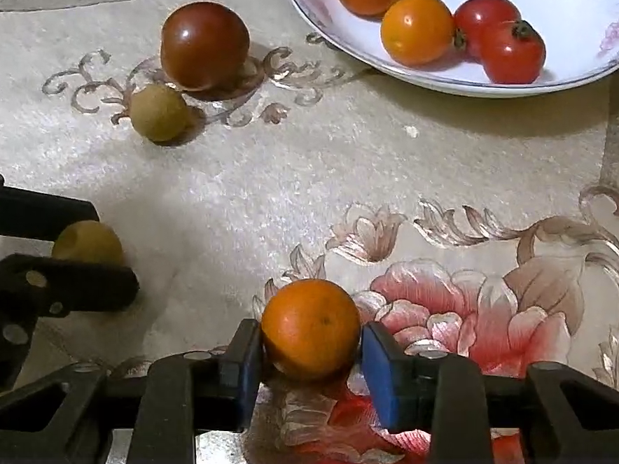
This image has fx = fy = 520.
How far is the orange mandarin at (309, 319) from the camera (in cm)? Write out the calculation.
True size ≈ 2.9 cm
Endpoints: (304, 279), (318, 384)
Apparent size = √((318 − 304)² + (384 − 279)²) = 106 px
Depth = focal length × true size / apparent size = 520 × 2.9 / 106 = 14.2 cm
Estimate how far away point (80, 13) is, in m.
0.286
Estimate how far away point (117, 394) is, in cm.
8.4
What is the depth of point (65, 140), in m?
0.231
